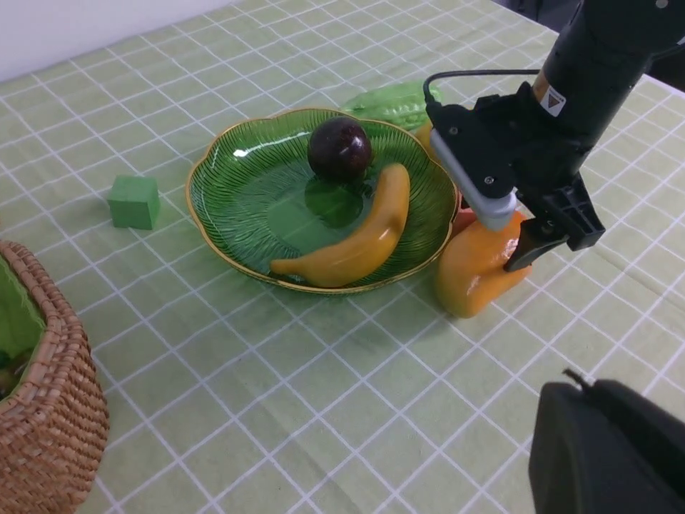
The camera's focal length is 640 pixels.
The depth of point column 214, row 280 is 53.2 centimetres.
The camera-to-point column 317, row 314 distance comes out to 51.7 centimetres.
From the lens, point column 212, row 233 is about 54.5 centimetres away.
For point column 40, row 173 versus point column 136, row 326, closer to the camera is point column 136, row 326.
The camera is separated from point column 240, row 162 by 61.5 centimetres.
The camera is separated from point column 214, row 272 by 53.8 centimetres.
